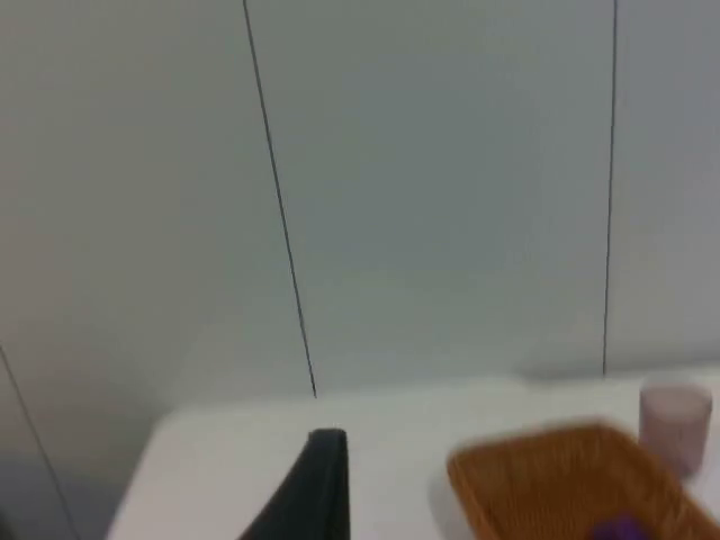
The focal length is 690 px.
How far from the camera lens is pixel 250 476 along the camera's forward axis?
0.821 m

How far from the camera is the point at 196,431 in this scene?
92.1 centimetres

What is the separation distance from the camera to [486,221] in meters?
0.863

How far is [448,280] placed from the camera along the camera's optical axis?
900mm

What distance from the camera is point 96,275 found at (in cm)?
86.2

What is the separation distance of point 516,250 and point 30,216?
0.595 meters

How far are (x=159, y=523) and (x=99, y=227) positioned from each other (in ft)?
1.151

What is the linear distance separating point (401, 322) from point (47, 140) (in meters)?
0.481

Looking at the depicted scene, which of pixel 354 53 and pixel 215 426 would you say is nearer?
pixel 354 53

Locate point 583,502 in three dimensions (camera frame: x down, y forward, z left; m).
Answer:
(0.229, 0.723, -0.227)

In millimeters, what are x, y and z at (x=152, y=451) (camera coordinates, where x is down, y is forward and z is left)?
(217, 889, 271)

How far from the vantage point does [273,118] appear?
797 mm

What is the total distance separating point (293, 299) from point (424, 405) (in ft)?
0.746

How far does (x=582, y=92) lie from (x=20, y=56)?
2.044 ft

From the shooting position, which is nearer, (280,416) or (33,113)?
(33,113)

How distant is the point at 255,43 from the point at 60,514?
73.5 cm

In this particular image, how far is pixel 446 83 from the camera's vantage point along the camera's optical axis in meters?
0.787

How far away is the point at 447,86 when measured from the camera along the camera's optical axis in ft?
2.586

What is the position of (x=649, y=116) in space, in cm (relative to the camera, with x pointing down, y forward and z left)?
(-19.3, 81.1, -33.2)

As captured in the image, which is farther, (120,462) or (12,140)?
(120,462)

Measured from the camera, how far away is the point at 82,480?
38.67 inches
